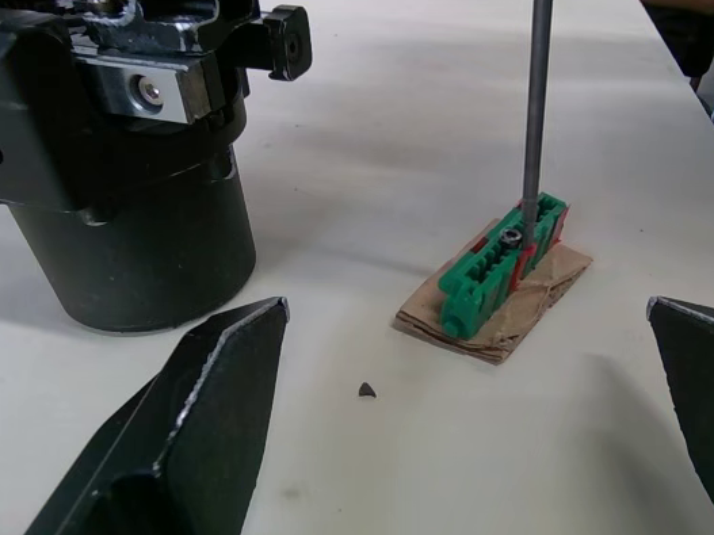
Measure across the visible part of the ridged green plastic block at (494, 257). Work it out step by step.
Physical size: about 1.3 cm
Opposite edges: (477, 242), (518, 279)
Apparent size = sqrt((518 - 477)^2 + (279 - 242)^2) = 55 px
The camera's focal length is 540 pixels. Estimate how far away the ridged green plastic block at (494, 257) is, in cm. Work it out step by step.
Distance = focal length * physical size / apparent size = 540 * 1.3 / 55 = 12.8 cm
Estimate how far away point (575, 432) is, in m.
0.103
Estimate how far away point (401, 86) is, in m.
0.246
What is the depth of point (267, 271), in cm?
13.8
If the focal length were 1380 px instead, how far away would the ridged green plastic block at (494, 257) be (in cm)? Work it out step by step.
Distance = focal length * physical size / apparent size = 1380 * 1.3 / 55 = 32.6 cm
